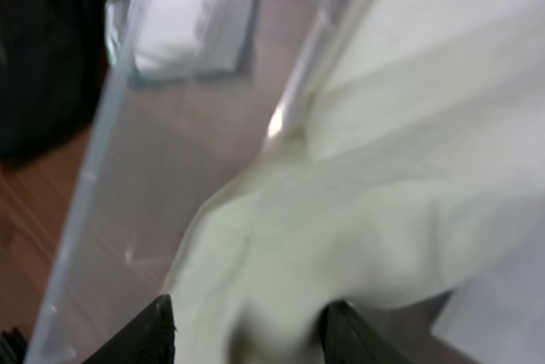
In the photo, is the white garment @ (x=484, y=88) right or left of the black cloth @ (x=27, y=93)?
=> right
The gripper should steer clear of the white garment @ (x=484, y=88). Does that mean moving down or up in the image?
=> down
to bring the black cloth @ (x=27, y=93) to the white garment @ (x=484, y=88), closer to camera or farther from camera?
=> closer
